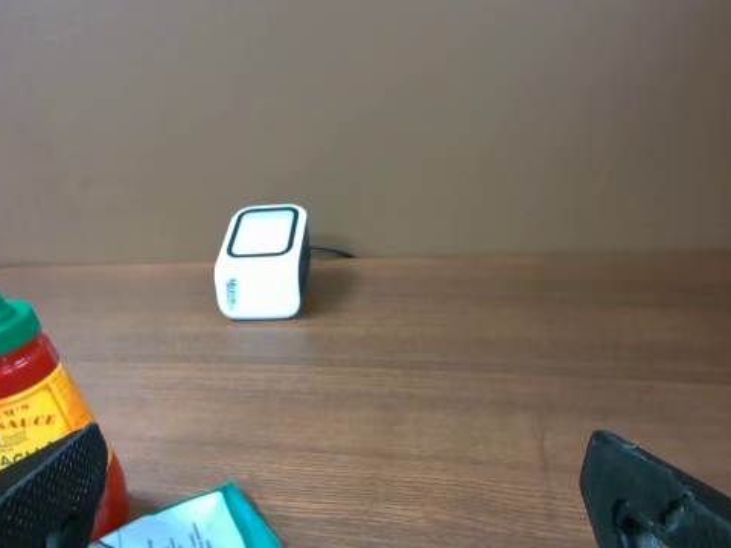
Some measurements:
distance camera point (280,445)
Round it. Roughly 14 inches from the viewpoint.
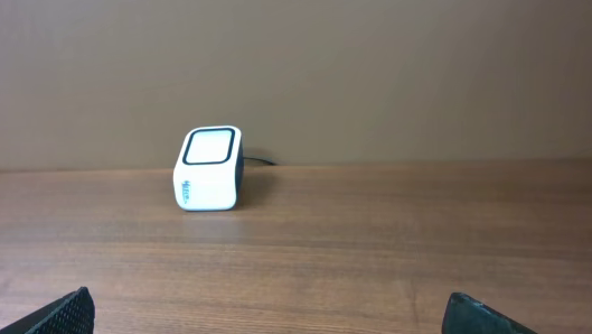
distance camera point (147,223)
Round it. Roughly 19 inches from the viewpoint.
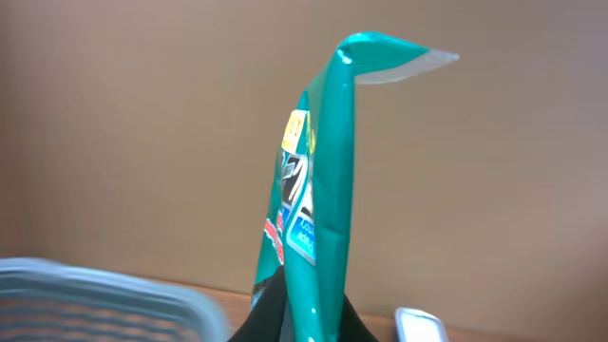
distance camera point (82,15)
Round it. Roughly 17 inches from the viewpoint.
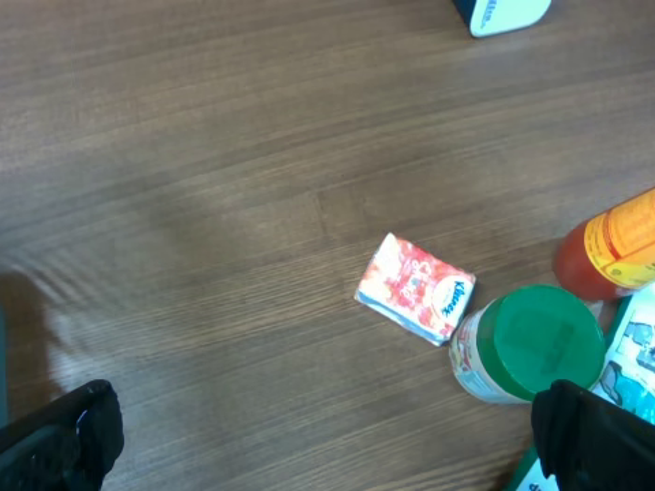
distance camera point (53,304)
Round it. Roughly 13 inches from the viewpoint.
